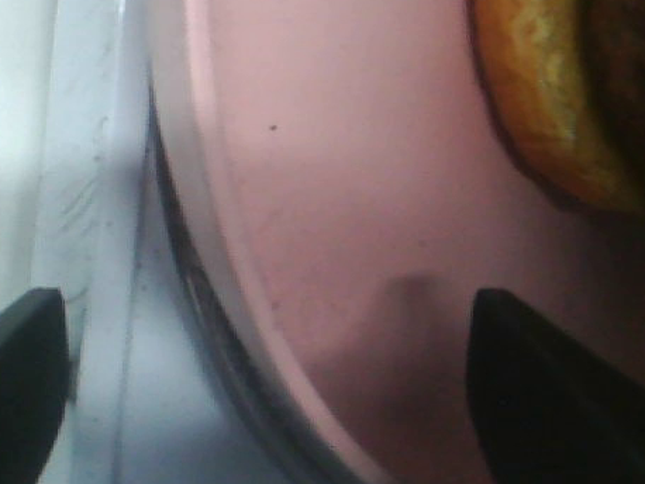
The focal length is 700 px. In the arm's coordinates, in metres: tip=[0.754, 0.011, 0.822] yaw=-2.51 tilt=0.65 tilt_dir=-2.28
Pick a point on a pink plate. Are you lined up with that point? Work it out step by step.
Pink plate: pixel (354, 194)
Spot straight below the gripper: (196, 287)
Gap right in the image ≈ 0.033 m
Gap up in the image ≈ 0.016 m
Image right, in the arm's axes = (cos(yaw), sin(yaw)) = (cos(-2.51), sin(-2.51)) = (-0.807, -0.590)
Image up, in the arm's axes = (-sin(yaw), cos(yaw)) = (0.590, -0.807)
Move = gap right * image right + gap up * image up = 0.033 * (-0.807, -0.590) + 0.016 * (0.590, -0.807) = (-0.017, -0.032) m
New position = tip + move = (0.754, 0.011) + (-0.017, -0.032) = (0.737, -0.021) m
Length of the move = sqrt((-0.017)^2 + (-0.032)^2) = 0.036 m
Lined up (within 0.02 m)? 0.036 >= 0.02, so no
